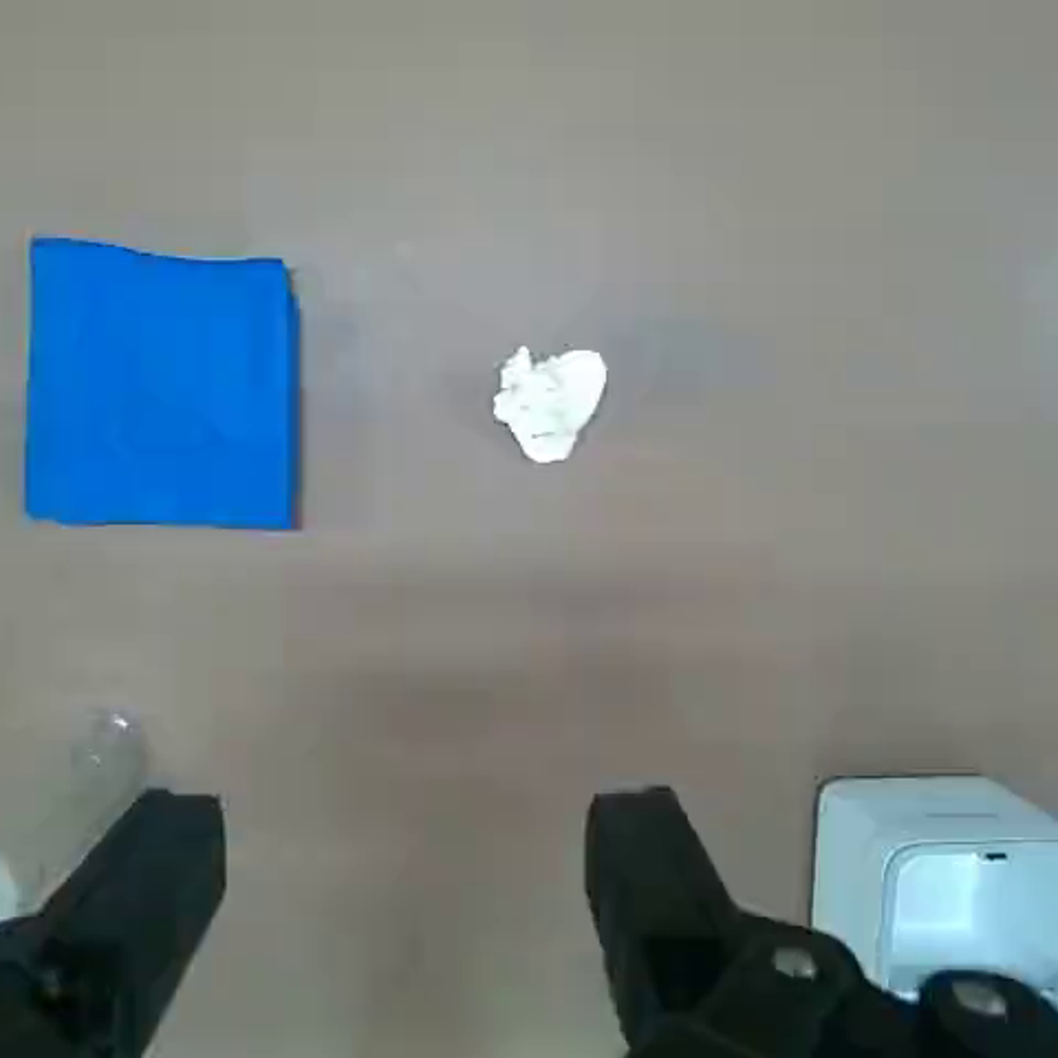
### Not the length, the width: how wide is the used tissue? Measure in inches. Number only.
2.9

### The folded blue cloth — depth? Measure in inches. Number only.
23.1

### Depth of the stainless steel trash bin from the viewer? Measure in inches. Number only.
26.0

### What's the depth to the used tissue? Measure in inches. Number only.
24.0

